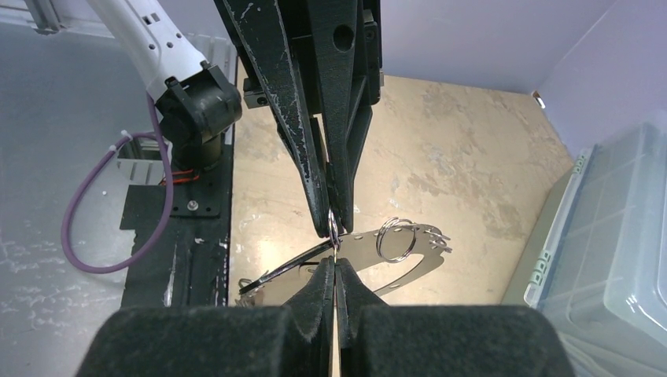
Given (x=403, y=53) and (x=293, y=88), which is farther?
(x=403, y=53)

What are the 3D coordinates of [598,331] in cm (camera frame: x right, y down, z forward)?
(23.8, 12.8, 31.0)

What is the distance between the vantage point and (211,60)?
0.623 metres

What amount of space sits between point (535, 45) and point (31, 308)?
0.972 meters

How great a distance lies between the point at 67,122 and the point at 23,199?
12.6 cm

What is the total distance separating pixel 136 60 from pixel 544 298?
0.518 meters

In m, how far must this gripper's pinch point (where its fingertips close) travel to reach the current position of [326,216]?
0.017

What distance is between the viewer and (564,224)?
0.454m

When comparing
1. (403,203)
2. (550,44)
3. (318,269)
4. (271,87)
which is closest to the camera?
(318,269)

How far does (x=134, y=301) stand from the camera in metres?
0.372

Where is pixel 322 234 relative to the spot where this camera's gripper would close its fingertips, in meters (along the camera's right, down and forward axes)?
(-0.006, -0.008, 0.006)

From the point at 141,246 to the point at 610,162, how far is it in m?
0.646

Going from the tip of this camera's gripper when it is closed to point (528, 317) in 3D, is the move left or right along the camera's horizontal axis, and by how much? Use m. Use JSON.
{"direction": "right", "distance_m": 0.020}

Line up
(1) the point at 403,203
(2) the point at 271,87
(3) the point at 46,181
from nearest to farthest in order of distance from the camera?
1. (2) the point at 271,87
2. (3) the point at 46,181
3. (1) the point at 403,203

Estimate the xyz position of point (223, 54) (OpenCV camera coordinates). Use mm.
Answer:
(-218, -261, 638)

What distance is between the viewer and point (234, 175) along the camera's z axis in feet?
1.642

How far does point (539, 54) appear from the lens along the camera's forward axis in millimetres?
783

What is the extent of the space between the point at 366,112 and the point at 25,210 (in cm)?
44.0

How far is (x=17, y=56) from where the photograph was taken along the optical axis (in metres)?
0.512

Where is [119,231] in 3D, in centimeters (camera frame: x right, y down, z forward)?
(-26.6, 4.6, 40.9)

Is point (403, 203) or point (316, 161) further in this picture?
point (403, 203)

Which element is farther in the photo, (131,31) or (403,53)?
(403,53)

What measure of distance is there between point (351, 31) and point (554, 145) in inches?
30.73

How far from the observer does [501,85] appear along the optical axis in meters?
0.846

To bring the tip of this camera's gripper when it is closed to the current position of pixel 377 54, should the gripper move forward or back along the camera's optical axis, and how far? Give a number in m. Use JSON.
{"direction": "forward", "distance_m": 0.023}

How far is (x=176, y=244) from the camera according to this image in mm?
419

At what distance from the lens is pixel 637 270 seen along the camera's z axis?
30.7 centimetres
